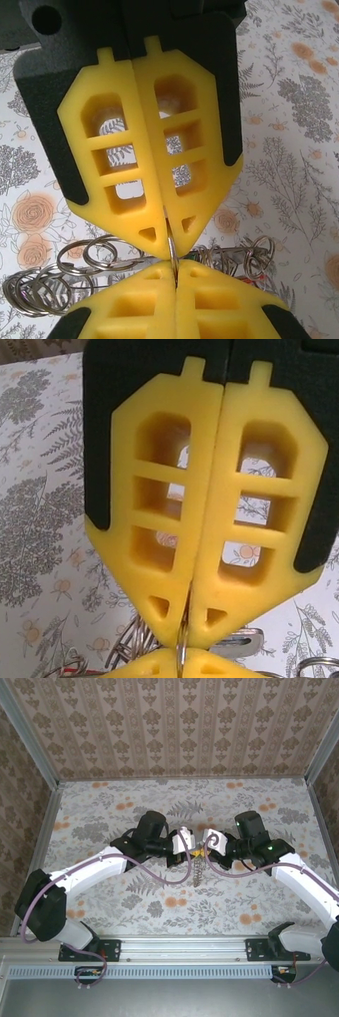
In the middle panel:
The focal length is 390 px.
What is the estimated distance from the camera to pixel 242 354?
0.065 meters

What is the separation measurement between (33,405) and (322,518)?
52.1 centimetres

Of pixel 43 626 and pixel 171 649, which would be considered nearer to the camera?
pixel 171 649

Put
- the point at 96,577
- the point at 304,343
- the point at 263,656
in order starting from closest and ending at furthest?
the point at 304,343
the point at 263,656
the point at 96,577

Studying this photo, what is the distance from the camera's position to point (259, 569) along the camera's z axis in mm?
82

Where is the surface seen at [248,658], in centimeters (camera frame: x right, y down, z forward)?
(5.6, 10.7, 27.1)

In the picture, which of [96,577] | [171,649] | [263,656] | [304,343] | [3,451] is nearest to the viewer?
[304,343]

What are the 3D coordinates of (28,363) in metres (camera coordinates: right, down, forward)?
(-0.215, -0.220, 0.600)

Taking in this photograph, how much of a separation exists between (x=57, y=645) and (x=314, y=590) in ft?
0.680

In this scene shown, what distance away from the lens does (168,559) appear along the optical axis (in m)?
0.088

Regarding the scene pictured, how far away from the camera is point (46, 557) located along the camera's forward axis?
0.364 m

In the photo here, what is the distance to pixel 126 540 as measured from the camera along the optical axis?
0.083m

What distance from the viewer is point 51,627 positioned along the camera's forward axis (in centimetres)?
31.8

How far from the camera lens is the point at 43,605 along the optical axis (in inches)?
13.10

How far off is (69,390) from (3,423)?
97mm

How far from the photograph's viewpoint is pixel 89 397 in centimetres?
7.4

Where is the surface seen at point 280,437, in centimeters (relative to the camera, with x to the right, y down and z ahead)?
(2.1, -1.3, 7.3)

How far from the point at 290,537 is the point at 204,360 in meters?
0.036

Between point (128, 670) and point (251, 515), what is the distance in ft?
0.921

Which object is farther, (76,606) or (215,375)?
(76,606)

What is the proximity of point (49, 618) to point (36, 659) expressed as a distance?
34 mm

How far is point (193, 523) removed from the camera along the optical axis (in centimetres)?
7.8

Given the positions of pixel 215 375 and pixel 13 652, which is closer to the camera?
pixel 215 375
